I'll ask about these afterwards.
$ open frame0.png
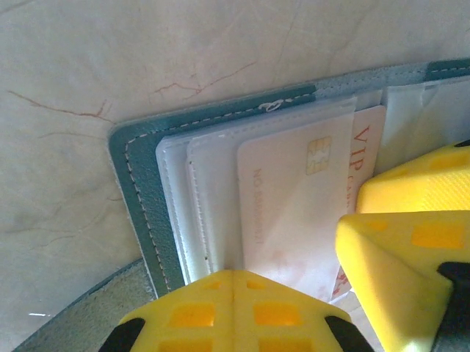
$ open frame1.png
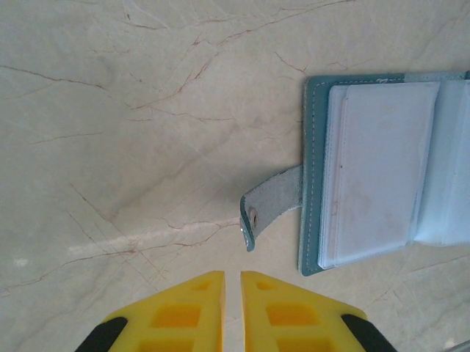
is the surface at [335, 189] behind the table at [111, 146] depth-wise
yes
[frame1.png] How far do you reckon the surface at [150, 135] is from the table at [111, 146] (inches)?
0.6 inches
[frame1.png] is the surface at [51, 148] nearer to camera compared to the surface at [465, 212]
yes
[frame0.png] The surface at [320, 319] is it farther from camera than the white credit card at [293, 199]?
no
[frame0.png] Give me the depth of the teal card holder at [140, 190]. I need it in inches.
2.8 inches
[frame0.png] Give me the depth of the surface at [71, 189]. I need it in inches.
2.7 inches
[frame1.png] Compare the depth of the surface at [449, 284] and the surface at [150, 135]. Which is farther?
the surface at [449, 284]
